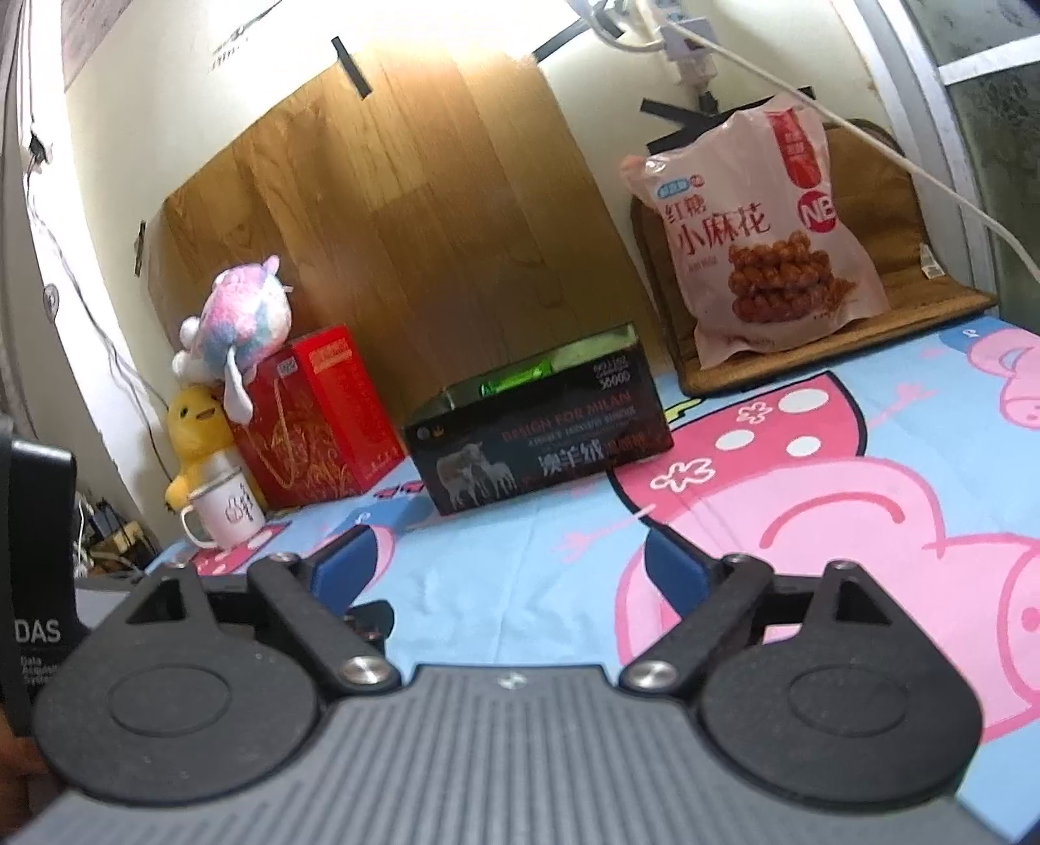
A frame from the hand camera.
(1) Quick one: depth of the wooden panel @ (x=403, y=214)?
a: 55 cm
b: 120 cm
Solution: a: 55 cm
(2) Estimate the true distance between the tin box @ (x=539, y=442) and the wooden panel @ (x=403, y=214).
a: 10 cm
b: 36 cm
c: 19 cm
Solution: b: 36 cm
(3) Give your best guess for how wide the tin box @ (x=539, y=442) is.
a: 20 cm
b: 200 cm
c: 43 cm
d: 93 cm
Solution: a: 20 cm
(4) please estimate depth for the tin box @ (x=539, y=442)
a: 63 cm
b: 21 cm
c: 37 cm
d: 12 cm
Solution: c: 37 cm
